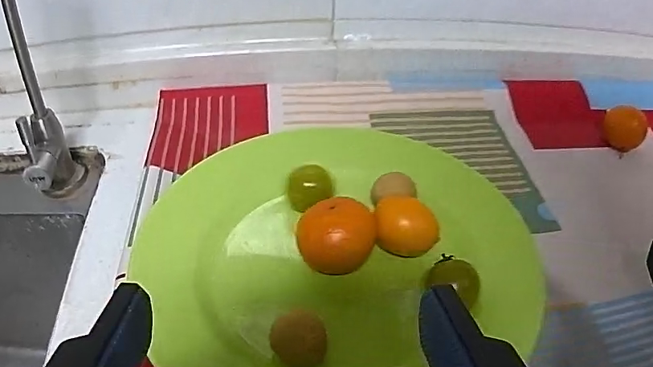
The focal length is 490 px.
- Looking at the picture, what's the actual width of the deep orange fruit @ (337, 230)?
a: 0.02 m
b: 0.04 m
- b
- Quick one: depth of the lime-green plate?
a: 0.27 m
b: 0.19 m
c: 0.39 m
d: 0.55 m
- a
